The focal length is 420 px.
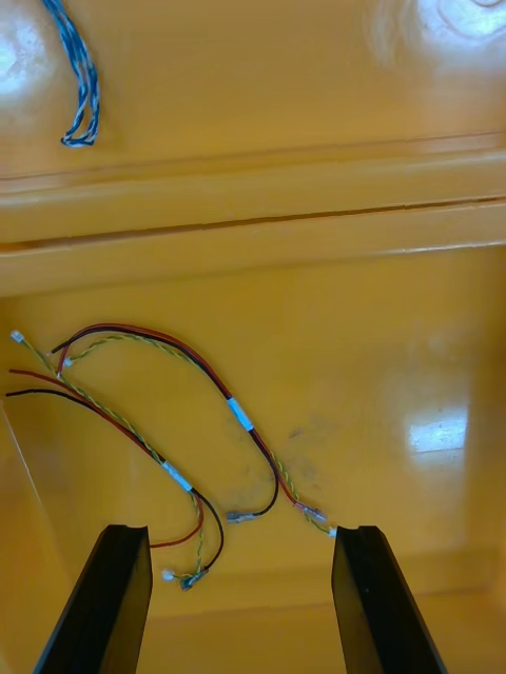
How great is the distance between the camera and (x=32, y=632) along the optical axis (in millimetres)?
241

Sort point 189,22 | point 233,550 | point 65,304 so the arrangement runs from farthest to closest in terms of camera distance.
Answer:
point 233,550 > point 65,304 > point 189,22

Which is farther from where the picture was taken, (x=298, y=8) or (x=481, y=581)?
(x=481, y=581)

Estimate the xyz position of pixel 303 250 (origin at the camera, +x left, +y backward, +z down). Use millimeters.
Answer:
(-19, -135, -28)

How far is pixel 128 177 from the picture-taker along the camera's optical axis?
0.18 metres

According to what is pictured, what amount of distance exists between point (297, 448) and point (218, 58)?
20.1 cm

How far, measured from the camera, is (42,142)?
0.582 ft

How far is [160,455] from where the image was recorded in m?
0.24

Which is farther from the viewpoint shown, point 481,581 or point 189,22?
point 481,581

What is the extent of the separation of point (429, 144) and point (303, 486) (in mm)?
199

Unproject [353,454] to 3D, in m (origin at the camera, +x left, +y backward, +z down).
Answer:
(-0.066, -0.250, 0.071)

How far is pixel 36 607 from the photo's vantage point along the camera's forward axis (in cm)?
24.8

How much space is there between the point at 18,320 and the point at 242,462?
0.481 ft

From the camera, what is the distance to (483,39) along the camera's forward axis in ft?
0.56

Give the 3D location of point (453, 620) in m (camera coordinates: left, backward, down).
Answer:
(-0.149, -0.292, 0.202)

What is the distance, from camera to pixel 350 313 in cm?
21.5

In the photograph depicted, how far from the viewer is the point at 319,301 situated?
0.21 metres

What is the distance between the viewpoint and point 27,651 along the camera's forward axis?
0.769 feet

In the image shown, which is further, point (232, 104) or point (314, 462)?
point (314, 462)

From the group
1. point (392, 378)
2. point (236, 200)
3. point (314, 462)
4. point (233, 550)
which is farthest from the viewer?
point (233, 550)

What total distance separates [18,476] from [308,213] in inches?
8.86

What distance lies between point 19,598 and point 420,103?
0.33 meters

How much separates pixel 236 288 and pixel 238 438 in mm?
91
